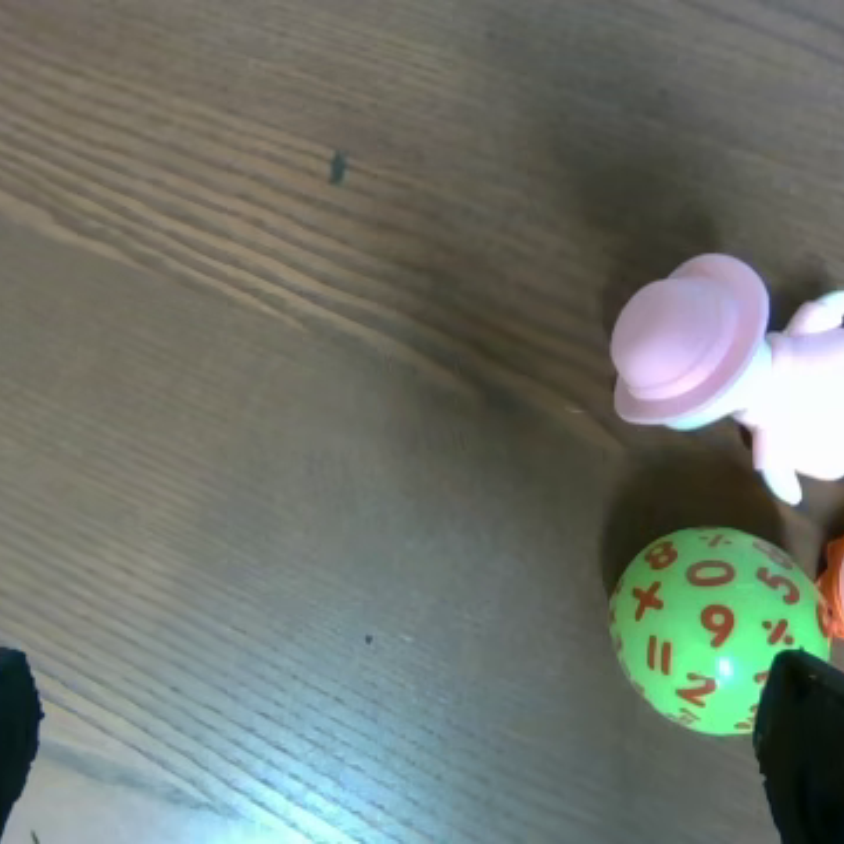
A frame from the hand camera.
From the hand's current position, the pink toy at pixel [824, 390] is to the right.
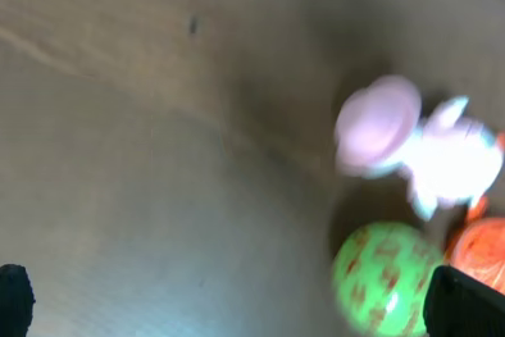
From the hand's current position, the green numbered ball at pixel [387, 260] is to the right.
